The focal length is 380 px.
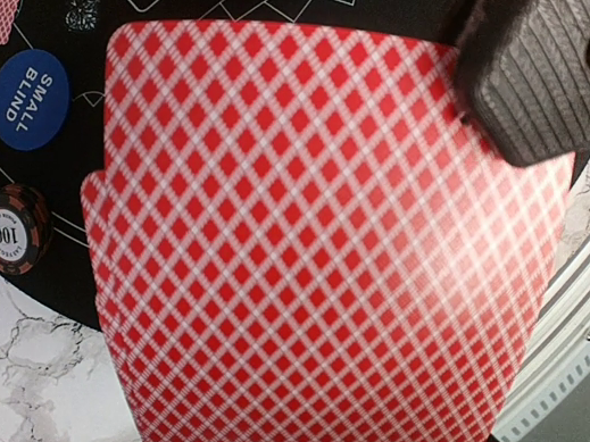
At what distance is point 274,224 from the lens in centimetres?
4.7

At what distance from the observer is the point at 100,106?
0.155 metres

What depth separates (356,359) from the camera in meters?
0.052

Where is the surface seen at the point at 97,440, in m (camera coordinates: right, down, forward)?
(-0.135, 0.146, 0.207)

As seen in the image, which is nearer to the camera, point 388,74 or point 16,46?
point 388,74

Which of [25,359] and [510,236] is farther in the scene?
[25,359]

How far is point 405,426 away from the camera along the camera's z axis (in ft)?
0.183

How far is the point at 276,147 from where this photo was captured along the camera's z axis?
0.145 ft

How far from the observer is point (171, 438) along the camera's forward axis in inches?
2.23

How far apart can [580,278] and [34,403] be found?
0.383m

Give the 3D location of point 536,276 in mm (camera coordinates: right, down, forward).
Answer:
(36, 8, 50)

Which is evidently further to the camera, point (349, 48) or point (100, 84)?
point (100, 84)

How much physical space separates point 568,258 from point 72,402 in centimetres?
33.6

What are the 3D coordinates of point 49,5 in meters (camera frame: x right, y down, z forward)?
(-0.119, -0.103, 0.138)

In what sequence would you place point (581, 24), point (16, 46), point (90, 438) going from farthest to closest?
point (90, 438)
point (16, 46)
point (581, 24)

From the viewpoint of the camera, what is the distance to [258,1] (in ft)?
0.496

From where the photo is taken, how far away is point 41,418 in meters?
0.199

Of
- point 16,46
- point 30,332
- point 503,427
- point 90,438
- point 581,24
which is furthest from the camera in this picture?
point 503,427

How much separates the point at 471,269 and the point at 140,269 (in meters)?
0.045

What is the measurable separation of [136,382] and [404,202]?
48 millimetres

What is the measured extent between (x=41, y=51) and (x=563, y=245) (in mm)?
312

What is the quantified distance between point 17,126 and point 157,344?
162 mm

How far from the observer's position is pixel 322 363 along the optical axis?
2.03 inches
